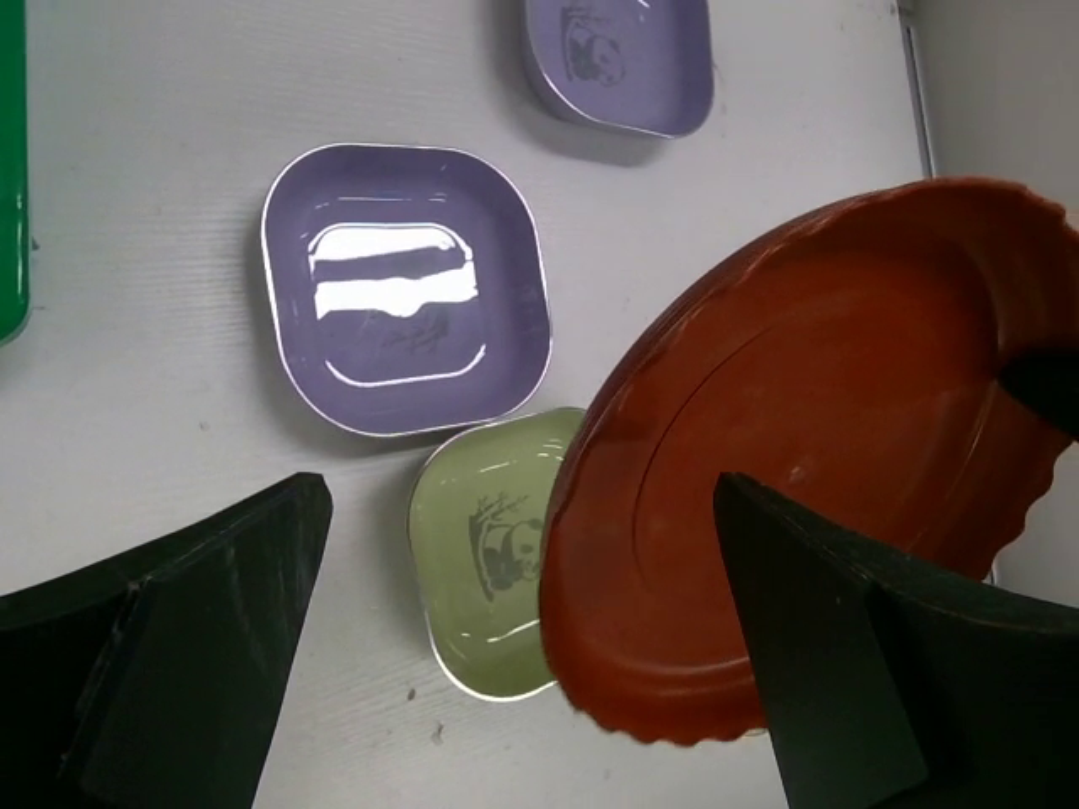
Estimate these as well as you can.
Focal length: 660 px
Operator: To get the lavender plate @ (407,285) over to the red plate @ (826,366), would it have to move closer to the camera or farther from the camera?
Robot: closer
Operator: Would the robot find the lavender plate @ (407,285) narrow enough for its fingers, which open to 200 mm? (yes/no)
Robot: yes
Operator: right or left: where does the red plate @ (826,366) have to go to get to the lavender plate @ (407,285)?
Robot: left
